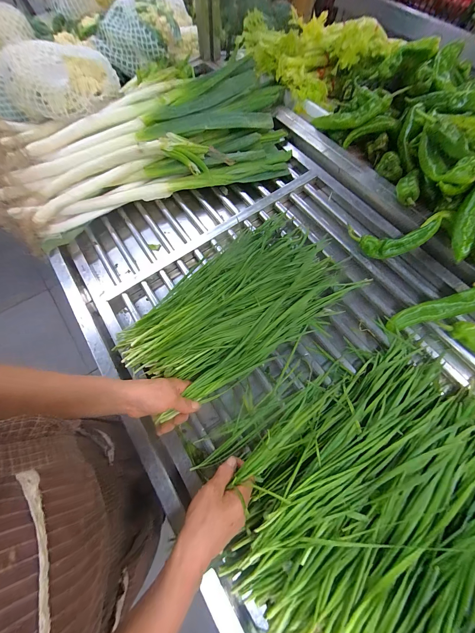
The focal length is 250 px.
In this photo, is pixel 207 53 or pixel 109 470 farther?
pixel 207 53

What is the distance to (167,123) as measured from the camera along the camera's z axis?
595mm

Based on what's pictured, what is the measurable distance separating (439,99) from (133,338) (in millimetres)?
883

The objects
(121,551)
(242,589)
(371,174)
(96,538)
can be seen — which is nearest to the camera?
(96,538)

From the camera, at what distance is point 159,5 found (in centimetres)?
77.8

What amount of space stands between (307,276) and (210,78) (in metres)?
0.641

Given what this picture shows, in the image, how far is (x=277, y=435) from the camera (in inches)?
16.05

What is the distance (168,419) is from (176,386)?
59mm

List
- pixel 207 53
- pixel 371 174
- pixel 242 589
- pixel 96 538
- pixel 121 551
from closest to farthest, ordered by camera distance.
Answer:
pixel 96 538 → pixel 242 589 → pixel 121 551 → pixel 371 174 → pixel 207 53

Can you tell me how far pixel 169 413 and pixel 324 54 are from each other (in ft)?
3.502

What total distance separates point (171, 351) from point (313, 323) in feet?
0.890

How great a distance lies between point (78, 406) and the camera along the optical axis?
1.124 feet

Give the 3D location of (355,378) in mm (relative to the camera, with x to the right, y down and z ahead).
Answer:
(207, 109, 438)

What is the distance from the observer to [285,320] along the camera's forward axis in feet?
1.555

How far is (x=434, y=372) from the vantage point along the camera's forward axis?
1.414 feet

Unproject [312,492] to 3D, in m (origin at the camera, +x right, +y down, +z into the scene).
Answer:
(0.100, 0.236, 0.335)

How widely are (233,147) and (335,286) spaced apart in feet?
1.461

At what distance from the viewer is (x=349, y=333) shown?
0.487 metres

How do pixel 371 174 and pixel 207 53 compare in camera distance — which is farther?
pixel 207 53

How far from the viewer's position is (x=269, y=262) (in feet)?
1.684

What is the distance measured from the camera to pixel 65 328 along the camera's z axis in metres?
1.629

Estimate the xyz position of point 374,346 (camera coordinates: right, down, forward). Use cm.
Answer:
(26.8, 5.8, 48.6)

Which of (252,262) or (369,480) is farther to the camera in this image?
(252,262)
